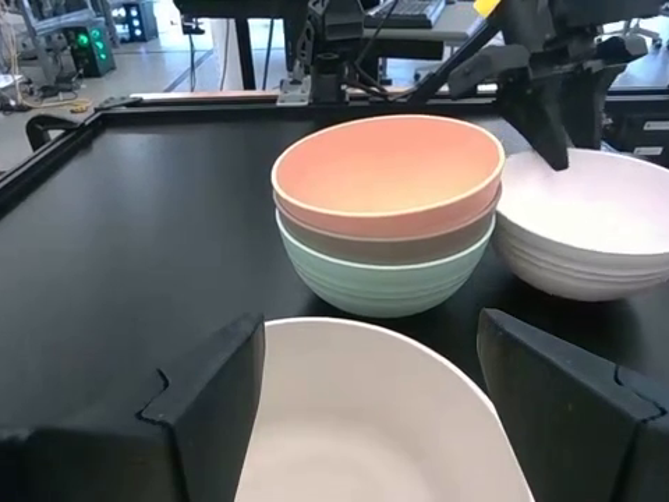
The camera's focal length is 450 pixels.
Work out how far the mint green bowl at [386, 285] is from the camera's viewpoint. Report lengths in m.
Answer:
approximately 0.281 m
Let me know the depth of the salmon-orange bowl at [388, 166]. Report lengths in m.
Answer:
approximately 0.383 m
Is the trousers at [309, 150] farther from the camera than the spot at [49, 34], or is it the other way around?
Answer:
not found
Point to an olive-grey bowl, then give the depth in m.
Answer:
[425, 240], 0.263 m
